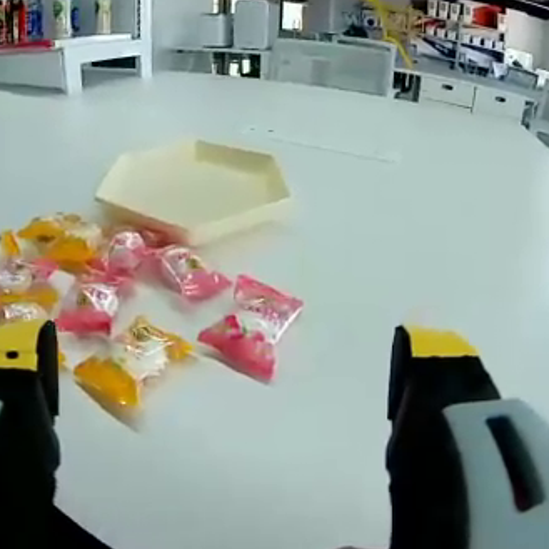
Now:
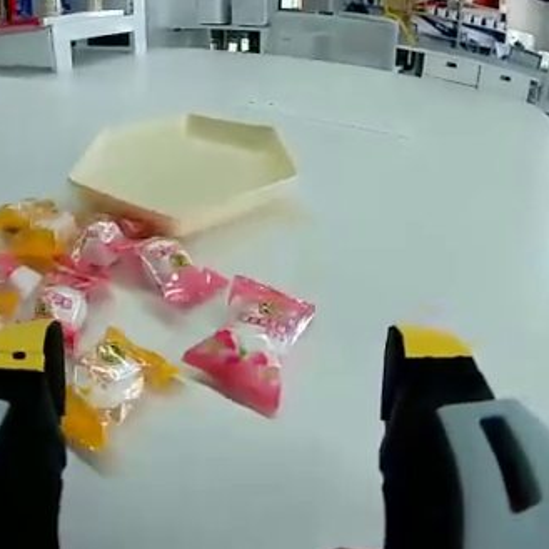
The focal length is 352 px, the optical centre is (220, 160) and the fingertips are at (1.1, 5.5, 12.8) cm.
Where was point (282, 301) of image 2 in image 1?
[276, 297]
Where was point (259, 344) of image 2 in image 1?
[257, 326]
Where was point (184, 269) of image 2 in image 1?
[197, 271]
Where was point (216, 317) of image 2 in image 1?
[223, 308]
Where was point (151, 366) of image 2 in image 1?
[173, 344]
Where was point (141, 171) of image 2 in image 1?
[158, 190]
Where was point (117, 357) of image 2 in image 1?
[147, 336]
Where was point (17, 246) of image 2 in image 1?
[52, 252]
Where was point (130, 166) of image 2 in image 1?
[149, 186]
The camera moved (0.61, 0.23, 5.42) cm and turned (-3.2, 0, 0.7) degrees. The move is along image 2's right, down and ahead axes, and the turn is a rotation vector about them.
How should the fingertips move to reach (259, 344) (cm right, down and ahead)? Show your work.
Match in image 1: (257, 326)
Lens distortion: large, but it mostly cancels out here
With the camera's turn undone = (257, 326) rotated by (3.2, 0, -0.7) degrees = (258, 302)
Parallax in y = 302 - 344 = -42 px
Pixels from centre = 302 - 160 = 142 px
Depth = (focal length * move down - pixels from centre * move ahead) / parallax = (352 * 0.23 - 142 * 5.42) / (-42) = (80.96 - 769.64) / (-42) = -688.68 / (-42) = 16.4 cm
Right of the camera ≈ 2.0 cm
Down from the camera ≈ 9.6 cm
From the fingertips = (right, down, depth) - fingertips = (2.0, 9.6, 16.4) - (1.1, 5.5, 12.8) = (0.9, 4.1, 3.6) cm
Between the fingers? no
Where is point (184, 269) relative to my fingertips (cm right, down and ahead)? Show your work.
Match in image 1: (197, 271)
Lens distortion: small
With the camera's turn undone = (197, 271) rotated by (3.2, 0, -0.7) degrees = (199, 250)
Parallax in y = 250 - 269 = -19 px
Pixels from centre = 250 - 160 = 90 px
Depth = (focal length * move down - pixels from centre * move ahead) / parallax = (352 * 0.23 - 90 * 5.42) / (-19) = (80.96 - 487.8) / (-19) = -406.84 / (-19) = 21.4 cm
Right of the camera ≈ -2.3 cm
Down from the camera ≈ 6.9 cm
From the fingertips = (right, down, depth) - fingertips = (-2.3, 6.9, 21.4) - (1.1, 5.5, 12.8) = (-3.4, 1.4, 8.6) cm
Between the fingers? no
